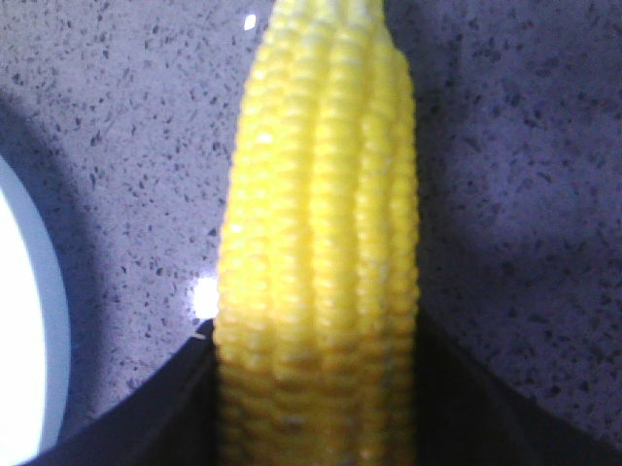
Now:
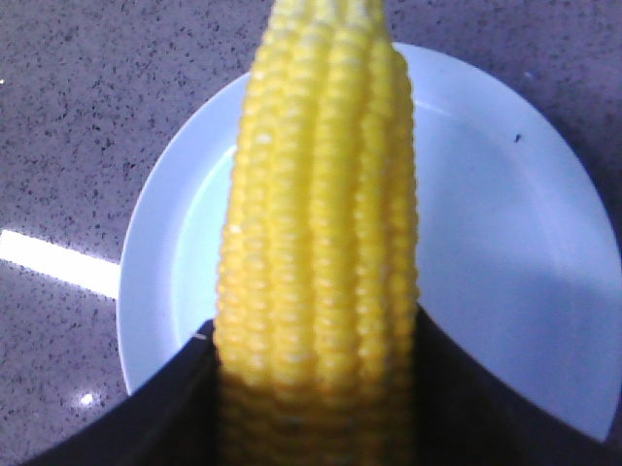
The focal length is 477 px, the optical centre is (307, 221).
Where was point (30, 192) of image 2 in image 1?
out of view
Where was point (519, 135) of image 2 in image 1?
out of view
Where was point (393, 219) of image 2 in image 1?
moved
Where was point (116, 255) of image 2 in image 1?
out of view
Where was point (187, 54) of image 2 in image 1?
out of view
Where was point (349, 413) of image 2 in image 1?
moved
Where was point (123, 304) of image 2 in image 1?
out of view
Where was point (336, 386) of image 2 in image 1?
moved
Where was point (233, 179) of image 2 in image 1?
moved
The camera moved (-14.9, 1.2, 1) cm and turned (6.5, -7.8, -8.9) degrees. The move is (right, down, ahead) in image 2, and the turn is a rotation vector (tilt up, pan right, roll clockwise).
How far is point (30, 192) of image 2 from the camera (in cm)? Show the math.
In image 1: out of view, so can't triangulate
Estimated depth: about 26.3 cm
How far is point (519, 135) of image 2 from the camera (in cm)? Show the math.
In image 1: out of view, so can't triangulate
Estimated depth: about 15.6 cm
